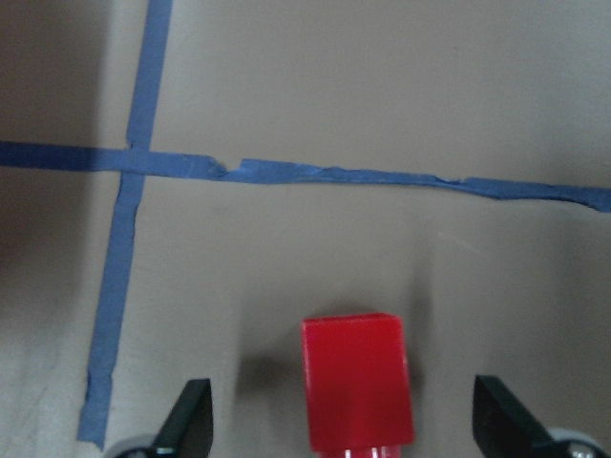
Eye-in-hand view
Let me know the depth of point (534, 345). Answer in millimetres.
Depth: 169 mm.
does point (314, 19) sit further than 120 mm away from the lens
yes
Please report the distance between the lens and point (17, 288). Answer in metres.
That's 0.170 m.
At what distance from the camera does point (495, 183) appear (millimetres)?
I'd say 180 mm.
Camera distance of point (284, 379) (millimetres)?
Roughly 166 mm.
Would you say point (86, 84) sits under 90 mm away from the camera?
no
